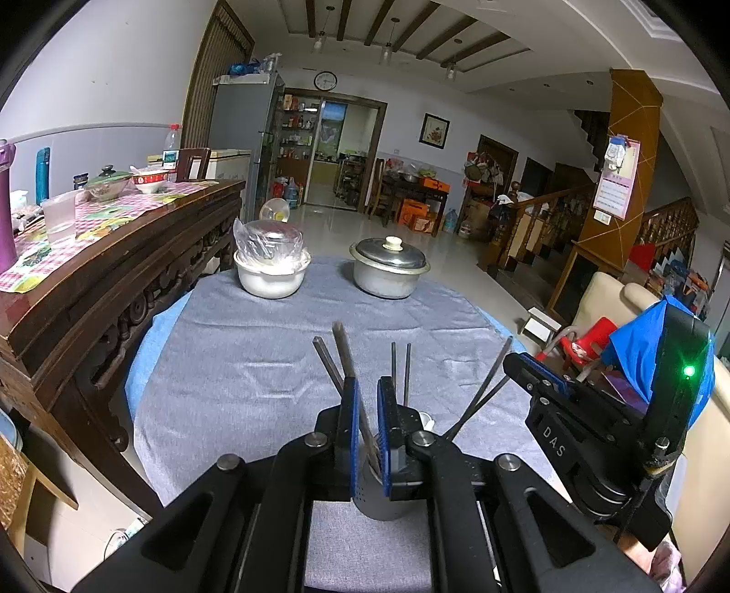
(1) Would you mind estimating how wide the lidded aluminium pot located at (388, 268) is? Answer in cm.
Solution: From the image, the width of the lidded aluminium pot located at (388, 268) is estimated at 20.3 cm.
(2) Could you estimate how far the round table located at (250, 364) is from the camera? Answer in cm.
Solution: The round table located at (250, 364) sits 43.3 cm from the camera.
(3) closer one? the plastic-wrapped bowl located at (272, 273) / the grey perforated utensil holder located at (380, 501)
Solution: In the depth comparison of the plastic-wrapped bowl located at (272, 273) and the grey perforated utensil holder located at (380, 501), the closer one is the grey perforated utensil holder.
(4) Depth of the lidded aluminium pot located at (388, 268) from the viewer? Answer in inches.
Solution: Seen from the camera, the lidded aluminium pot located at (388, 268) lies at a depth of 26.2 in.
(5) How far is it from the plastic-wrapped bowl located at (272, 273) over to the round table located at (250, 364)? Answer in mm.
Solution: A straight line from the plastic-wrapped bowl located at (272, 273) to the round table located at (250, 364) would be 209 mm long.
